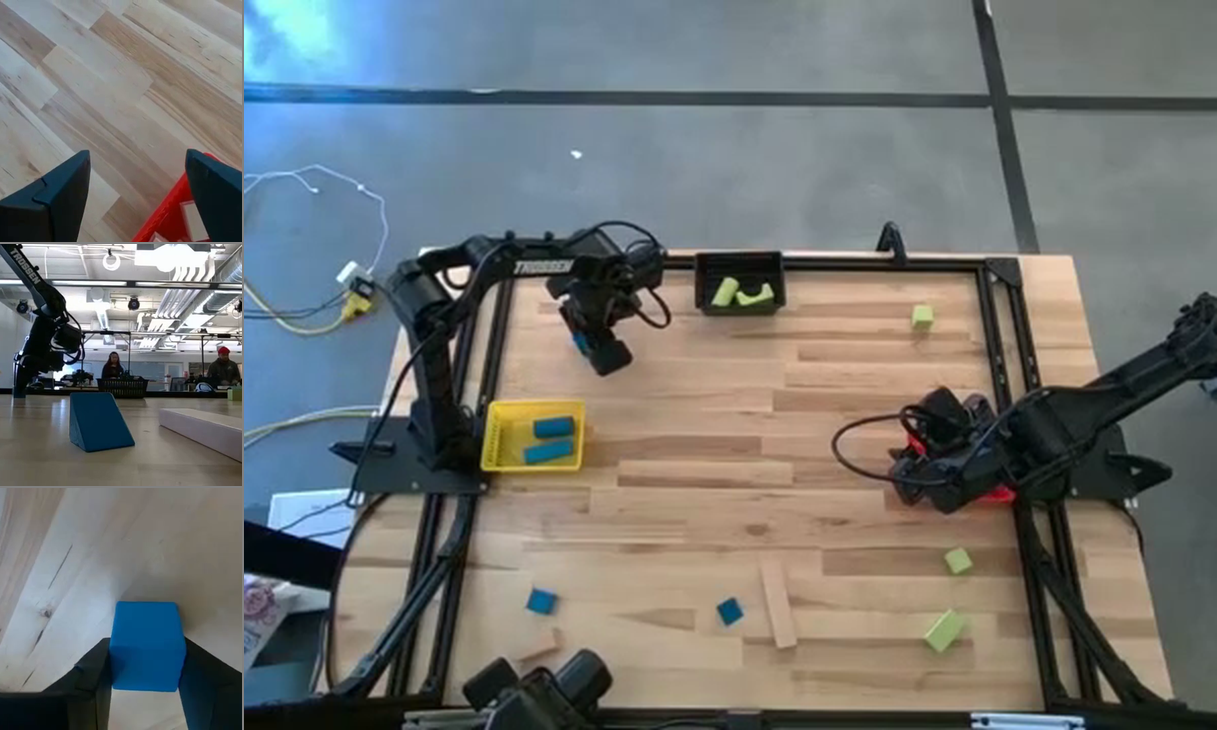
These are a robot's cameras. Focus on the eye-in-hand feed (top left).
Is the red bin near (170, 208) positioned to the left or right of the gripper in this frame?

Right.

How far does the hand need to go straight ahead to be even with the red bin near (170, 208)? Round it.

6 cm.

